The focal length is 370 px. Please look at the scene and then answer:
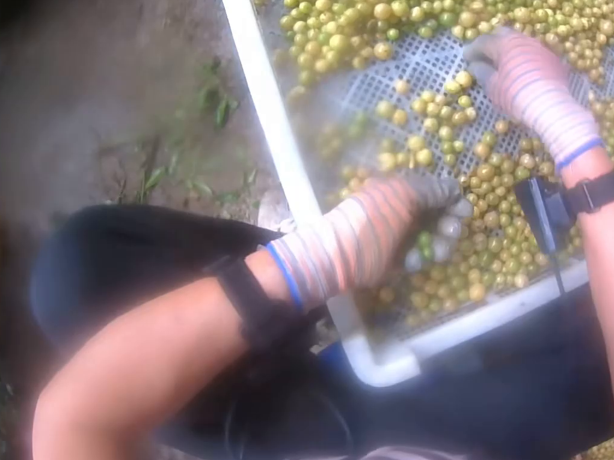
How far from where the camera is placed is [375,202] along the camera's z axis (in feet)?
0.817

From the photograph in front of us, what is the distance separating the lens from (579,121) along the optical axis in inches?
9.43

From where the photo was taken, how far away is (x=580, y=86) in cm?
35.2

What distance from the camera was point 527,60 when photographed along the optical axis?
25.4 centimetres

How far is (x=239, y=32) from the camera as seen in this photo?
0.316 m

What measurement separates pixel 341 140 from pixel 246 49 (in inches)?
5.13

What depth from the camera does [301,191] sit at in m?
0.327

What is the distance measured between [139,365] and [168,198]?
0.493 m

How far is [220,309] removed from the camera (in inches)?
8.64

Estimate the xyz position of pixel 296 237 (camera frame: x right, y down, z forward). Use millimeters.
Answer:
(-7, 5, 246)

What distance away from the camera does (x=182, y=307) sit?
0.215 m

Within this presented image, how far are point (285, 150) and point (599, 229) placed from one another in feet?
0.900

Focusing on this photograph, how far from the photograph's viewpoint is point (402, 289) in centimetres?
35.5

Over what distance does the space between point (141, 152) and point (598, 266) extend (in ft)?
2.262

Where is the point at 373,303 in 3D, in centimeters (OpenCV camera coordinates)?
(6.5, 7.3, 35.8)

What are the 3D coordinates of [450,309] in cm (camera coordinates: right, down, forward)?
(14.7, 8.2, 35.7)
